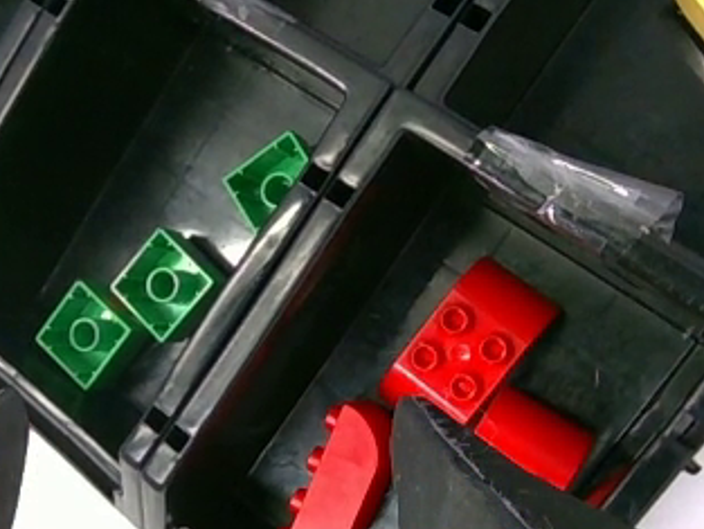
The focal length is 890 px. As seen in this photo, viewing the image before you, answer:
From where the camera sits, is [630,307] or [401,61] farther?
[630,307]

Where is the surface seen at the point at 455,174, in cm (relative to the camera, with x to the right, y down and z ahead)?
(3.6, -3.2, 32.7)

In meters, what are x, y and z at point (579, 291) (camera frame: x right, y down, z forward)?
(0.076, 0.010, 0.314)

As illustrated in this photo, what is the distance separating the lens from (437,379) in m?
0.303

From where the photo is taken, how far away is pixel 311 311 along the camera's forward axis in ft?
0.933

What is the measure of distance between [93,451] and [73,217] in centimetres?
10.0

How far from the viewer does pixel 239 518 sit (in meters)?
0.323

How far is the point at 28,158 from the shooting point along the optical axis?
12.32 inches

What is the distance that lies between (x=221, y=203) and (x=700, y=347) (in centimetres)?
17.9

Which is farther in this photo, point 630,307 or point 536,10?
point 630,307

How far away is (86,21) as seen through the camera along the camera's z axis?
29.8 cm

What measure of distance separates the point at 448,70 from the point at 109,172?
165mm

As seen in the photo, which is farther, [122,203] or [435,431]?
[122,203]

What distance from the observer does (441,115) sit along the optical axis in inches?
10.01

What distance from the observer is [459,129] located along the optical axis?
0.828 ft

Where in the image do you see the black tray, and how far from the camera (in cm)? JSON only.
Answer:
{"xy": [268, 269], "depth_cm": 26.2}

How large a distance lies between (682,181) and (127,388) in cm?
22.0

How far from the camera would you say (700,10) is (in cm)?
29.8
